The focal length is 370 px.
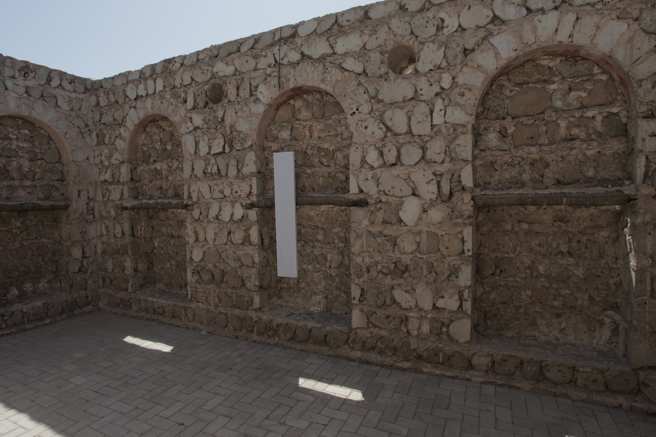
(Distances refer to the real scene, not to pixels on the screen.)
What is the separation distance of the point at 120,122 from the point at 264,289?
3761 mm

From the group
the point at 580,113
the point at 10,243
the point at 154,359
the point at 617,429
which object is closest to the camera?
the point at 617,429

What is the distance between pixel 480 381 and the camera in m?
3.73

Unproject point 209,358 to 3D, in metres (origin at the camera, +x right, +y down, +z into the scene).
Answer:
(-1.42, 1.67, 4.30)

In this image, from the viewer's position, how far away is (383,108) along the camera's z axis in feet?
13.2

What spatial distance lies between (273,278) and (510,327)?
2.95 metres

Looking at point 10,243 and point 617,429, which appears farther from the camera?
point 10,243

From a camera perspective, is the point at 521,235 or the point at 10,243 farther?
the point at 10,243

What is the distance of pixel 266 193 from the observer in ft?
16.3

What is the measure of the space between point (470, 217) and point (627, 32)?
199cm

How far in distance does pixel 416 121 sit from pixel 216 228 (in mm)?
3004

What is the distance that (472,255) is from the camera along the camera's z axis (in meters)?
3.73

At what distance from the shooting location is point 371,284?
13.6 feet

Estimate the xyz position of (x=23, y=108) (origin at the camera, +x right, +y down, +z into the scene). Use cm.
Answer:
(-465, -168, 541)

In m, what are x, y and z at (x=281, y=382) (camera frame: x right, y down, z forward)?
(-0.49, 1.70, 3.74)

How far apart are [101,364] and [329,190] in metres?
3.39

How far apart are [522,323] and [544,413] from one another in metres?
0.94

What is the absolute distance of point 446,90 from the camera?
3.76 m

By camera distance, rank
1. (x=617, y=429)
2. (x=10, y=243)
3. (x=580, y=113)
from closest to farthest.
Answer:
(x=617, y=429) → (x=580, y=113) → (x=10, y=243)

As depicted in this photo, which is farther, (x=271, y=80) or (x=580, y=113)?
(x=271, y=80)

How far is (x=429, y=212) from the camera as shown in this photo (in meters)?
3.86

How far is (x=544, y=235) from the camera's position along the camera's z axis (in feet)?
12.5

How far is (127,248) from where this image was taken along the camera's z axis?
19.5 ft
